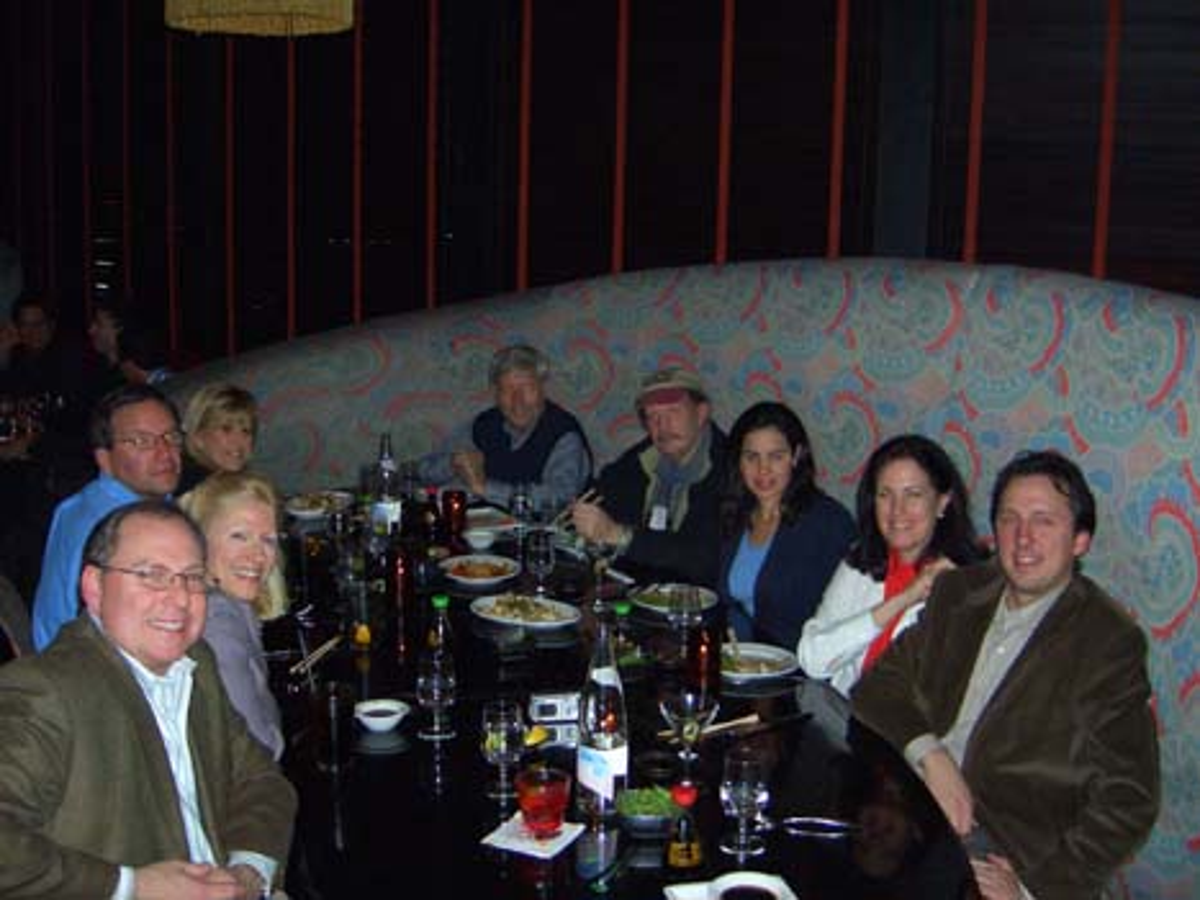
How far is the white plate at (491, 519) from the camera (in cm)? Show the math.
Endpoints: (465, 515), (516, 522)
True size ≈ 16.0 cm
Size in pixels = √((516 - 465)² + (522 - 515)²) = 51 px
Focal length ≈ 1380 px
Distance from the camera = focal length × true size / size in pixels = 1380 × 16.0 / 51 = 432.9 cm
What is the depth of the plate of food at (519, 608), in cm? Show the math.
Endpoints: (469, 605), (580, 615)
True size ≈ 26.1 cm
Size in pixels = √((580 - 469)² + (615 - 605)²) = 111 px
Distance from the camera = focal length × true size / size in pixels = 1380 × 26.1 / 111 = 324.5 cm
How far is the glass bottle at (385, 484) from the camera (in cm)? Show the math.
Endpoints: (389, 433), (384, 535)
True size ≈ 31.8 cm
Size in pixels = √((389 - 384)² + (535 - 433)²) = 102 px
Distance from the camera = focal length × true size / size in pixels = 1380 × 31.8 / 102 = 430.2 cm
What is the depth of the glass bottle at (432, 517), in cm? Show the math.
Endpoints: (430, 486), (435, 556)
True size ≈ 21.1 cm
Size in pixels = √((435 - 430)² + (556 - 486)²) = 70 px
Distance from the camera = focal length × true size / size in pixels = 1380 × 21.1 / 70 = 416.0 cm
